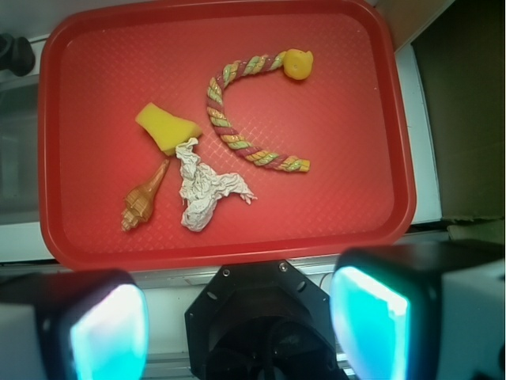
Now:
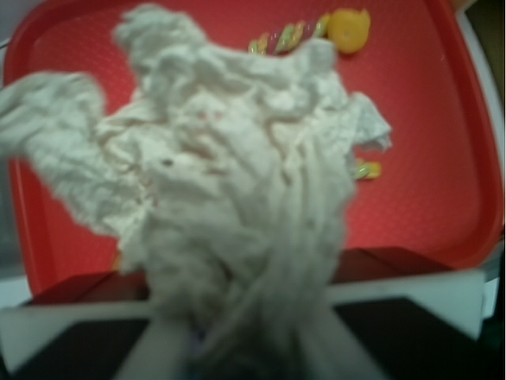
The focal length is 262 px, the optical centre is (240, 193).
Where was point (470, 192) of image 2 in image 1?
[385, 192]
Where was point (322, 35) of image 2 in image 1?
[279, 65]
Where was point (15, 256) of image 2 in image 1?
[30, 201]
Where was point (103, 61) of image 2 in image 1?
[119, 65]
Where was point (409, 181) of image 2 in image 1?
[334, 178]
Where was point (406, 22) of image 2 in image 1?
[348, 59]
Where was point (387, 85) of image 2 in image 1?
[326, 105]
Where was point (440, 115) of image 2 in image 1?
[365, 132]
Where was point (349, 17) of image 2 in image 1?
[297, 54]
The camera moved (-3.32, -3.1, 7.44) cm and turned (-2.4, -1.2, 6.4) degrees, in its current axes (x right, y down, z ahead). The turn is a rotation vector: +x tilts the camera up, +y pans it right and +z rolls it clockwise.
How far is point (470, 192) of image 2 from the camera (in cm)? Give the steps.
Match in image 1: (385, 192)
Lens distortion: too large to triangulate
Estimated depth ≈ 21.2 cm
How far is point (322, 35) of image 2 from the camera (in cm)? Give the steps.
Match in image 1: (279, 65)
Lens distortion: too large to triangulate
Estimated depth ≈ 19.5 cm
